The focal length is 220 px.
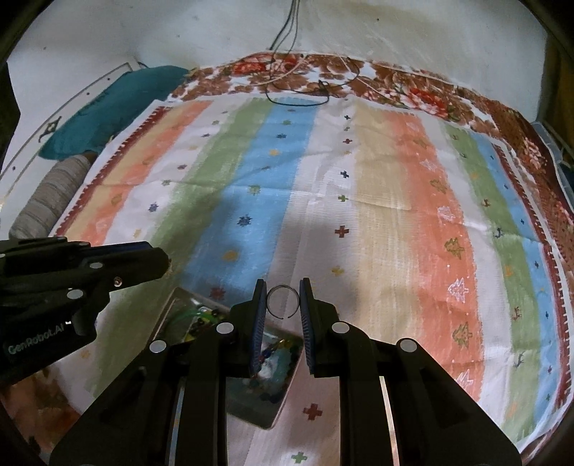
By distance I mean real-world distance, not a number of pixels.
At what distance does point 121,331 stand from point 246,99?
0.67 m

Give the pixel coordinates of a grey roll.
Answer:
(47, 201)

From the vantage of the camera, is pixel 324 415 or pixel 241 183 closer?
pixel 324 415

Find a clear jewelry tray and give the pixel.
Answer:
(276,412)

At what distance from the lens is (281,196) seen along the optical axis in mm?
341

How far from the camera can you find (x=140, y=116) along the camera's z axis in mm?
594

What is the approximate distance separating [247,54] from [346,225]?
35.26 inches

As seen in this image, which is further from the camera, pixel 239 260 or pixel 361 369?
pixel 239 260

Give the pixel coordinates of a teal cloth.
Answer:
[108,108]

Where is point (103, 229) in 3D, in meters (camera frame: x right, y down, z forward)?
(-0.367, -0.009, 0.329)

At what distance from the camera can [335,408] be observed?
6.74 inches

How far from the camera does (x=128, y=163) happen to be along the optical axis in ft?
1.49

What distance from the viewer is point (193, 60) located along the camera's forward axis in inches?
28.86

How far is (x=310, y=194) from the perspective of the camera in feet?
1.11

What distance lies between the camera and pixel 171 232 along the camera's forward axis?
318 millimetres

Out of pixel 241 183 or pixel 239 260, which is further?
pixel 241 183

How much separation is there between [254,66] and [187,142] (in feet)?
1.72

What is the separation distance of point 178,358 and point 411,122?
25.90 inches

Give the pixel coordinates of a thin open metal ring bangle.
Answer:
(282, 302)

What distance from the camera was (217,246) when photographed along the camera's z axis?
301 millimetres

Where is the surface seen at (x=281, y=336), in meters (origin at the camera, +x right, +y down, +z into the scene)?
(-0.006, 0.111, 0.224)
